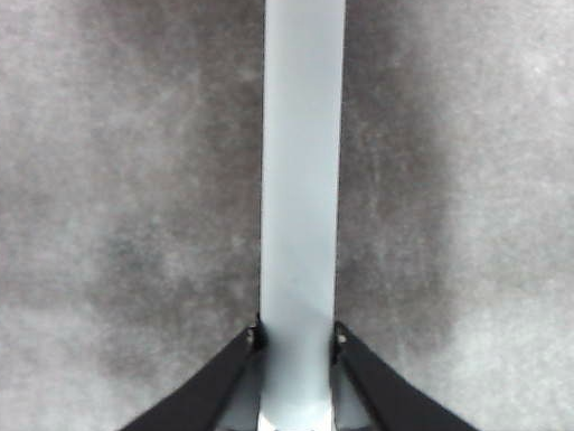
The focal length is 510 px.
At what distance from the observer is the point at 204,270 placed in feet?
0.444

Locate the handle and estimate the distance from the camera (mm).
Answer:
(304,180), 112 mm

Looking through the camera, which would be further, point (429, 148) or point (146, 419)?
point (429, 148)

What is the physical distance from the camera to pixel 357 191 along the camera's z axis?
14.0 centimetres

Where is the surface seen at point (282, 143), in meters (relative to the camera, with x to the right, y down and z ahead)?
(-0.001, -0.016, 0.112)

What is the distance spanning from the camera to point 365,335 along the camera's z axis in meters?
0.138

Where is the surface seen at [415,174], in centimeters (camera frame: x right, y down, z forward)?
(3.6, -1.2, 14.2)

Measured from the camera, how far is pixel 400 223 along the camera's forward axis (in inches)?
5.55

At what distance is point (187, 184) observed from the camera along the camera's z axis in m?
0.136

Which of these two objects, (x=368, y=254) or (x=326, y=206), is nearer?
(x=326, y=206)

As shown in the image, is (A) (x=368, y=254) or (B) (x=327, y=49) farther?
(A) (x=368, y=254)

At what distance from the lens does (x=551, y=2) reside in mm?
150

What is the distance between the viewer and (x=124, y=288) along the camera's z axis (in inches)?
5.24

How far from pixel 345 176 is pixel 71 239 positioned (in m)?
0.074

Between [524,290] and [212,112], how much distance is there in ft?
0.331

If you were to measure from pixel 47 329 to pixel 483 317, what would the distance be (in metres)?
0.117

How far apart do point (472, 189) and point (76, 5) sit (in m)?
0.118

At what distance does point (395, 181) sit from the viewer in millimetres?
142
